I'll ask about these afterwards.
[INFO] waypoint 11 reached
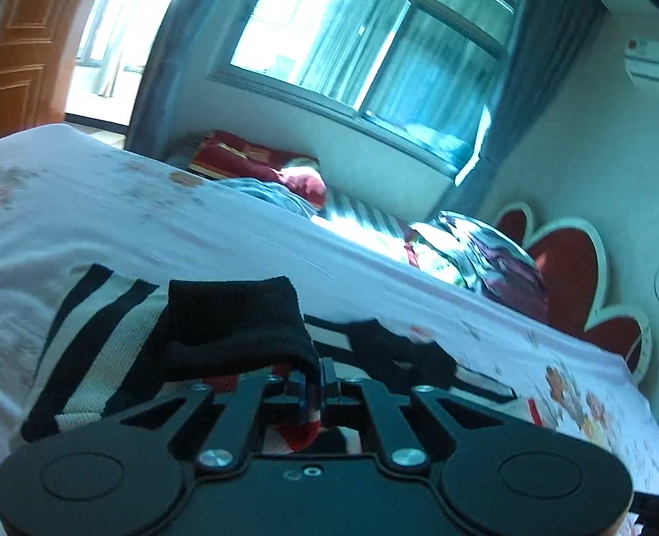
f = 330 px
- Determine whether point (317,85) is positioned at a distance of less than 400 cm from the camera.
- Yep.
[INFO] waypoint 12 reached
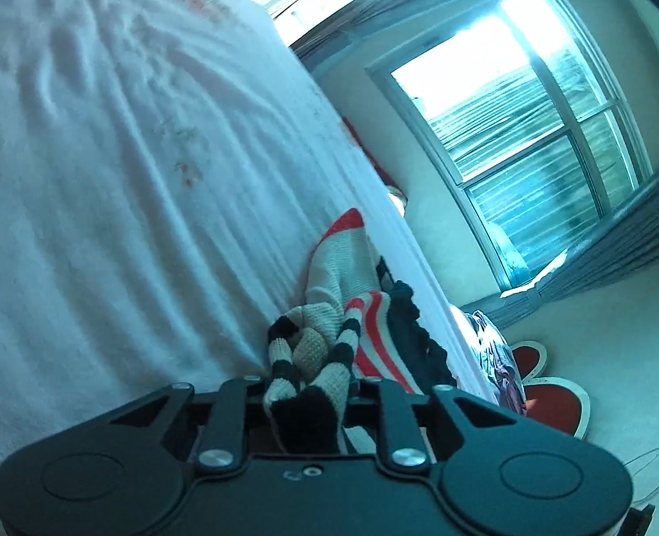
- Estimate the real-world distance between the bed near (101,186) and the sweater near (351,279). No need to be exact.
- About 16 cm.
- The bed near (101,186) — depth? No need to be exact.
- About 10 cm.
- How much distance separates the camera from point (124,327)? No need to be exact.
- About 9 cm.
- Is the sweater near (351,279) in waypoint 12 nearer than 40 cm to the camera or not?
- Yep.
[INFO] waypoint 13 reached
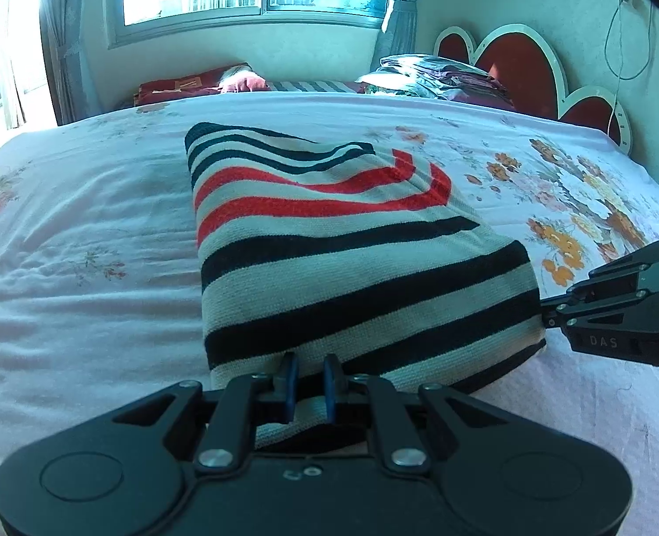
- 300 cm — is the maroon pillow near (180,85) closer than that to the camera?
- Yep.
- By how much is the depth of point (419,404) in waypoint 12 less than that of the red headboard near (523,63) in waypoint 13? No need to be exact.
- 110 cm.
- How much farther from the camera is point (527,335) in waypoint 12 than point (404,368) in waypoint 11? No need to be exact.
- 153 cm.
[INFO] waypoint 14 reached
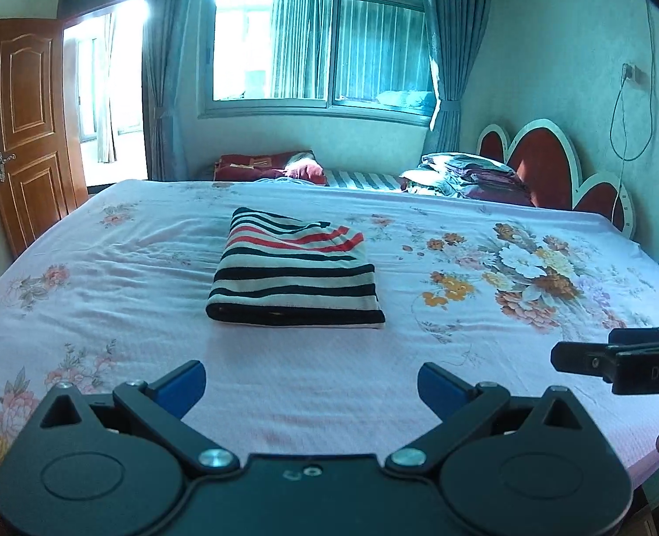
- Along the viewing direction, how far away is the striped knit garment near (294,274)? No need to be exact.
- About 42 cm.
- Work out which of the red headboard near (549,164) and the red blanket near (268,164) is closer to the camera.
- The red headboard.
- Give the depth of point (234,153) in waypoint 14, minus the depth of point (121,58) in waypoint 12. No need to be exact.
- 189 cm.
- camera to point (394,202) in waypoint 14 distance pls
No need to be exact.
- About 82 cm.
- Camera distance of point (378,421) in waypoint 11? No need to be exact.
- About 7 cm.
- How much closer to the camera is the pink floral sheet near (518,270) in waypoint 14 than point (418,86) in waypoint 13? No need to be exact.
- 56 cm.
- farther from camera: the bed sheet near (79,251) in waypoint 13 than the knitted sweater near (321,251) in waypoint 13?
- Yep.
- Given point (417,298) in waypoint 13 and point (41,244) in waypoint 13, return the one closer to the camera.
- Point (417,298) in waypoint 13.
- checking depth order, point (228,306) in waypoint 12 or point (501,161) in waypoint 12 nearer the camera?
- Point (228,306) in waypoint 12.
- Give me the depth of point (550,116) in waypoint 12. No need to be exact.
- About 149 cm.
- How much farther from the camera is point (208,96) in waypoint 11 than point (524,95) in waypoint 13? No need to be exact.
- 26 cm.
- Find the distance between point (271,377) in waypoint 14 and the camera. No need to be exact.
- About 32 cm.
